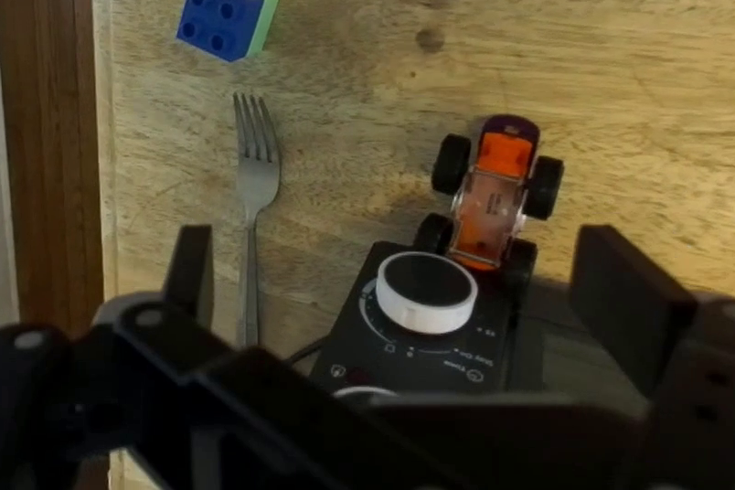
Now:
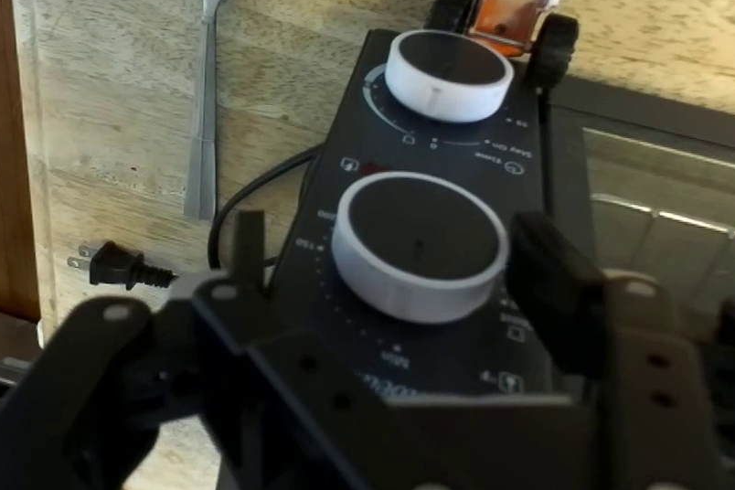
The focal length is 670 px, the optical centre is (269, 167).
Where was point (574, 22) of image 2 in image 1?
[533, 246]
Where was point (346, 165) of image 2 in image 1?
[334, 371]
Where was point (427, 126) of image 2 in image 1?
[406, 336]
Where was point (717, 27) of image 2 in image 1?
[671, 245]
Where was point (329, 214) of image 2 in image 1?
hidden
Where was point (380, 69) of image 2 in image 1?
[373, 284]
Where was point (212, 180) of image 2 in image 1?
hidden
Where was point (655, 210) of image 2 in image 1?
hidden
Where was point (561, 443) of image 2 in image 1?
on the gripper
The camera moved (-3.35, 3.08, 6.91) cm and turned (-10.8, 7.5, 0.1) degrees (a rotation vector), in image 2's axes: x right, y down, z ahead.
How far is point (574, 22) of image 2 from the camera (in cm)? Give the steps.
Match in image 1: (533, 246)
Lens distortion: small
Without the rotation = (533, 246) rotated by (10.8, -7.5, -0.1) degrees = (435, 118)
Shift in x = 435 − 574 = -139 px
Pixels from centre = 435 − 269 = 166 px
Depth = (focal length × move right − pixels from centre × move ahead) ÷ shift = (670 × (-3.35) − 166 × 6.91) ÷ (-139) = (-2244.5 − 1147.06) ÷ (-139) = -3391.56 ÷ (-139) = 24.4 cm
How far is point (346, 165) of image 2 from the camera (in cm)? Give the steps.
Match in image 1: (334, 371)
Lens distortion: small
Without the rotation = (334, 371) rotated by (10.8, -7.5, -0.1) degrees = (245, 238)
Shift in x = 245 − 346 = -101 px
Pixels from centre = 245 − 269 = -24 px
Depth = (focal length × move right − pixels from centre × move ahead) ÷ shift = (670 × (-3.35) − (-24) × 6.91) ÷ (-101) = (-2244.5 − (-165.84)) ÷ (-101) = -2078.66 ÷ (-101) = 20.6 cm
